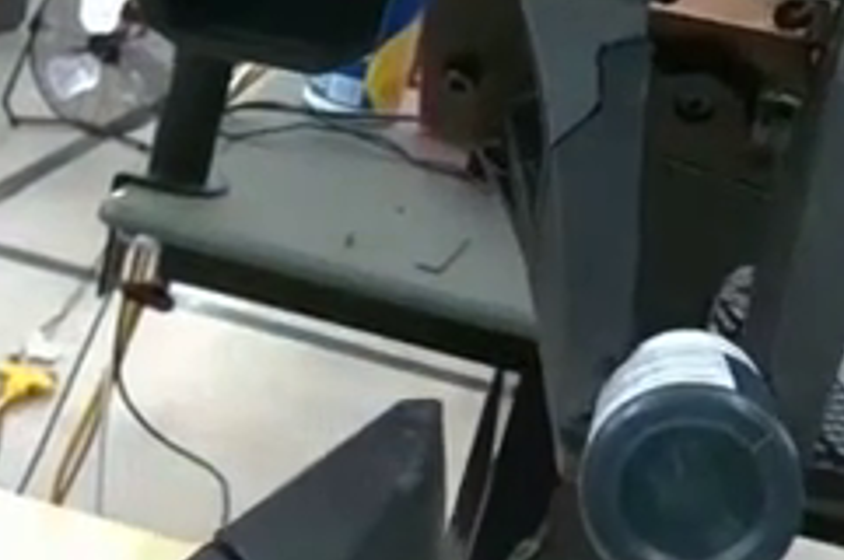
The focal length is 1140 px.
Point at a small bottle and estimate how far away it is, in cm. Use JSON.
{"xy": [684, 474], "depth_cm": 9.4}
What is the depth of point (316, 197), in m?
0.98
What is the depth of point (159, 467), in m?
2.18
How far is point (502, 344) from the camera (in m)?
0.88
